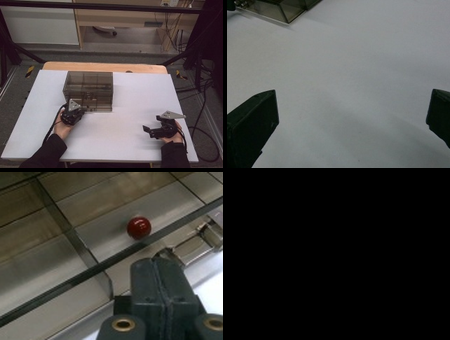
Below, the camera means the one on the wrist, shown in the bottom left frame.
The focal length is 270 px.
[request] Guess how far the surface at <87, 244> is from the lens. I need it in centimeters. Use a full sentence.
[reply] Along the camera's viewing axis, the surface at <87, 244> is 13.5 centimeters out.
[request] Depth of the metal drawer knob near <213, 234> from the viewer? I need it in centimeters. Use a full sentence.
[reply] In this image, the depth of the metal drawer knob near <213, 234> is roughly 10.3 centimeters.
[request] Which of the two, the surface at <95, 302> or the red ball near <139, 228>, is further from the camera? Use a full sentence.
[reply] In this photo, of the surface at <95, 302> and the red ball near <139, 228>, the more distant one is the red ball near <139, 228>.
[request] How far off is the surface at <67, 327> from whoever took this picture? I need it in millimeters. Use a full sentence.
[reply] The surface at <67, 327> is at a depth of 100 millimeters.
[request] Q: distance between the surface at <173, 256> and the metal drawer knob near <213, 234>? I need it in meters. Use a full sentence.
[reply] The distance separating the surface at <173, 256> and the metal drawer knob near <213, 234> is roughly 0.017 meters.
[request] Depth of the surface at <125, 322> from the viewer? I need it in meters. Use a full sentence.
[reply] The surface at <125, 322> appears at a camera distance of 0.066 meters.
